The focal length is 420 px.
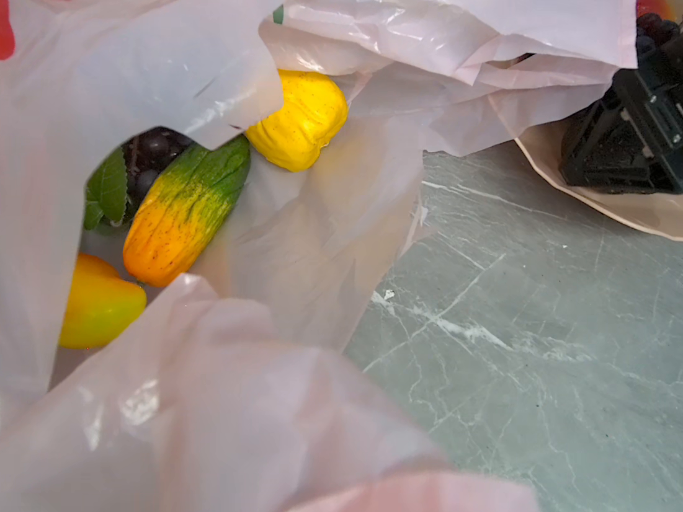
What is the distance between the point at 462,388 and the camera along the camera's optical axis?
27.2cm

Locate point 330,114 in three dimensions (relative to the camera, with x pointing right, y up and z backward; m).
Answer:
(-0.007, 0.092, -0.277)

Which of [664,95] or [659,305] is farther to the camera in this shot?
[659,305]

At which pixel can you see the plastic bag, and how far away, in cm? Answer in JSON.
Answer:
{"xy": [149, 31], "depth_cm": 15.4}

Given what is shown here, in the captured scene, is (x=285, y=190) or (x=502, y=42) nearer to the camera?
(x=502, y=42)

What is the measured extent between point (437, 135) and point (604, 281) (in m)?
0.155

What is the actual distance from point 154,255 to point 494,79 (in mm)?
220

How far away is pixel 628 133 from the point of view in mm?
239

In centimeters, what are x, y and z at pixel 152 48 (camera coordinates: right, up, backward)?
(-7.3, 7.6, -15.5)

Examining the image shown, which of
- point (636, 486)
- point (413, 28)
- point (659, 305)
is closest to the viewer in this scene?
point (413, 28)

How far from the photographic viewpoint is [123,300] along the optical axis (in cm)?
23.2

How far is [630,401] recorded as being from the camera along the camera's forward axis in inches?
10.68

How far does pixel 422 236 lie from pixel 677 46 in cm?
17.7

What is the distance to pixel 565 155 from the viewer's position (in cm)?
28.6

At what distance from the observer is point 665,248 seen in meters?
0.307

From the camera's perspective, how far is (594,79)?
0.671 feet

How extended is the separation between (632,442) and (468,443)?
0.101 metres

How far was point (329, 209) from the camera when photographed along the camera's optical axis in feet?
1.021
